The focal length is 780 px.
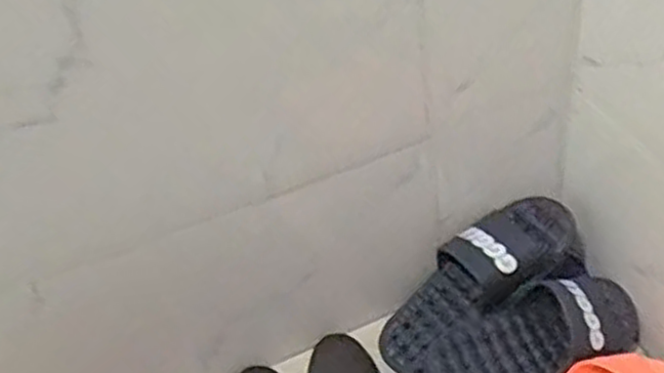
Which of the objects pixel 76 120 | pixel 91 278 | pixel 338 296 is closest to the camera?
pixel 76 120

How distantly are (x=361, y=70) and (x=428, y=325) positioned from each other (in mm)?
319

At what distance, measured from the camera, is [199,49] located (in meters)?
0.671

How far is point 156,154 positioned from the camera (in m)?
0.709

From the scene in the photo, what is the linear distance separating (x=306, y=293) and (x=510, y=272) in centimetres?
23.5

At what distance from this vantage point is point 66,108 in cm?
63.4

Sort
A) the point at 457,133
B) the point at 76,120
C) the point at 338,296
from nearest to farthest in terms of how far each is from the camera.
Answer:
the point at 76,120, the point at 457,133, the point at 338,296

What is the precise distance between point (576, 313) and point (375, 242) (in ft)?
0.777

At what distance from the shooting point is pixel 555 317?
0.826 metres

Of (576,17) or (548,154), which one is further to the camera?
(548,154)

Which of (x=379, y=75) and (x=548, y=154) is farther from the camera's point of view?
(x=548, y=154)

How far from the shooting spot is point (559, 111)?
33.29 inches

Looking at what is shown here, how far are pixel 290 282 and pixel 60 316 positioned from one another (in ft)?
0.795

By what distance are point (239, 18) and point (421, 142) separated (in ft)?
0.811

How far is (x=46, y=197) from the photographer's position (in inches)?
26.88

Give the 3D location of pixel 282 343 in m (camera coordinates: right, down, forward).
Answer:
(-0.059, 0.190, 0.938)

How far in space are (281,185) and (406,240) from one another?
0.194 metres

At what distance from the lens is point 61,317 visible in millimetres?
773

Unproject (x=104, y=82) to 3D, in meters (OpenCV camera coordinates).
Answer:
(-0.180, -0.082, 0.636)

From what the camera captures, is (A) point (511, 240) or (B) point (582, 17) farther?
(A) point (511, 240)

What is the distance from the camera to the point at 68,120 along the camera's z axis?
0.641 metres

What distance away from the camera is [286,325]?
0.923 m

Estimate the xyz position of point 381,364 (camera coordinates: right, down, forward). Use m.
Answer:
(0.060, 0.213, 0.923)
